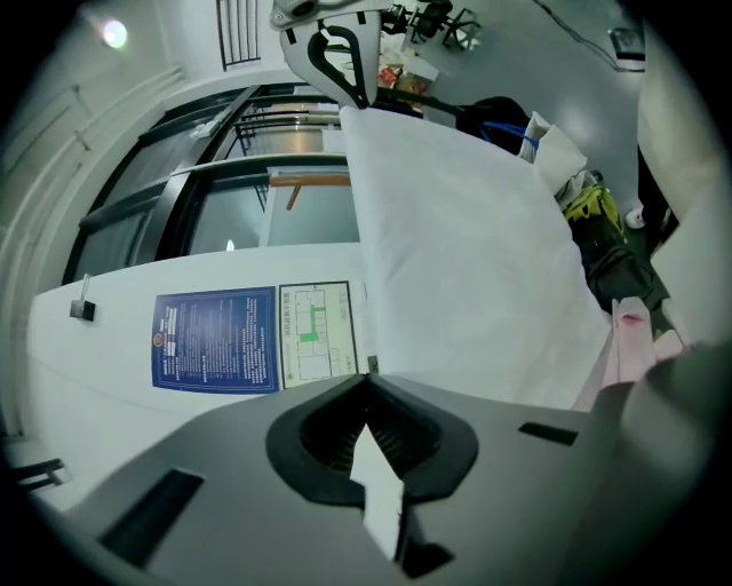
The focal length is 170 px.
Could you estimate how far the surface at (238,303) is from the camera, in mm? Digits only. 441
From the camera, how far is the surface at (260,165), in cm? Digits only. 102.2
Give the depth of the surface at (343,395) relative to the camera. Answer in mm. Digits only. 82
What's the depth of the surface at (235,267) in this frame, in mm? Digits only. 473
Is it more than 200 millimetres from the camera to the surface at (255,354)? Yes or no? yes
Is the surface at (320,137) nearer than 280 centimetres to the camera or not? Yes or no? yes
